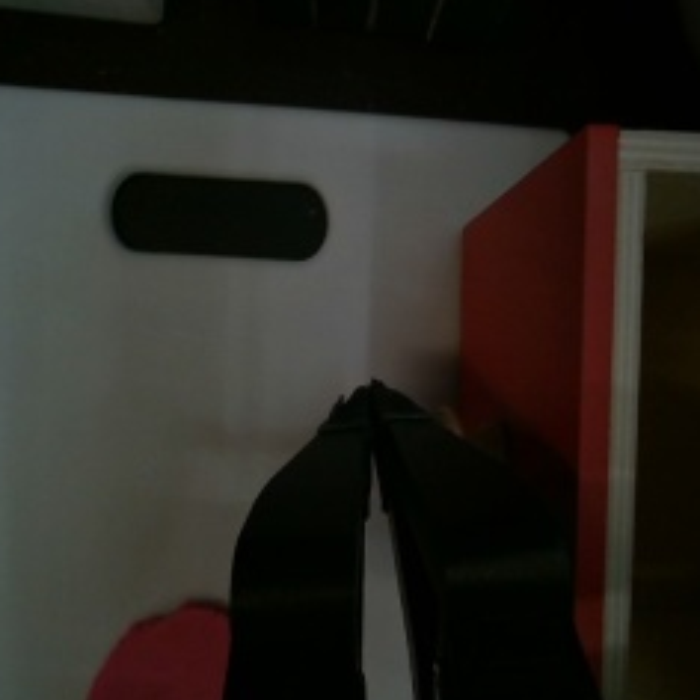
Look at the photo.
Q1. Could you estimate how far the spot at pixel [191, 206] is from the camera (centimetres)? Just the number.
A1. 16.8

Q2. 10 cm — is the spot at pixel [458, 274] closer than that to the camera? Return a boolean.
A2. False

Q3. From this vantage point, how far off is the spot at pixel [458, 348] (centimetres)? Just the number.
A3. 17.5

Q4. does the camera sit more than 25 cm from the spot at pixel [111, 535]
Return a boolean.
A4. False

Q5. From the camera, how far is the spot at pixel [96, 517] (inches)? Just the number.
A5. 6.6

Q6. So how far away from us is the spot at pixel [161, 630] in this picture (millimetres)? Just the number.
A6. 169

